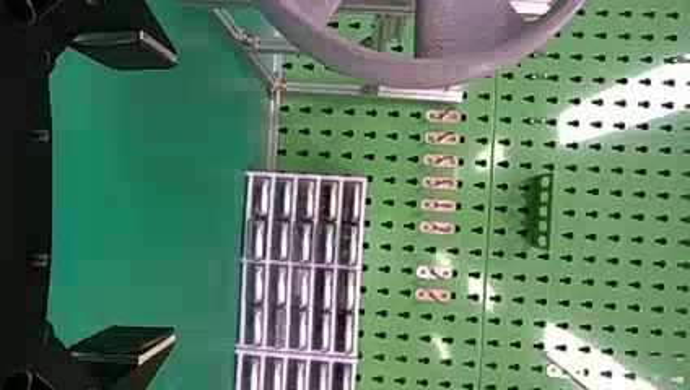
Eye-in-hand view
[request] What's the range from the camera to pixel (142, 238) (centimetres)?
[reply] 35.9
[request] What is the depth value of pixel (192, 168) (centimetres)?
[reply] 45.4
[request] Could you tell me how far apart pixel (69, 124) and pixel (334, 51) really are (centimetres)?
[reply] 20.8
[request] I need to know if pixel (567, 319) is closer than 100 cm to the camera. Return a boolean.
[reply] True
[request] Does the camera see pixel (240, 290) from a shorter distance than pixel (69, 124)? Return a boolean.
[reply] False
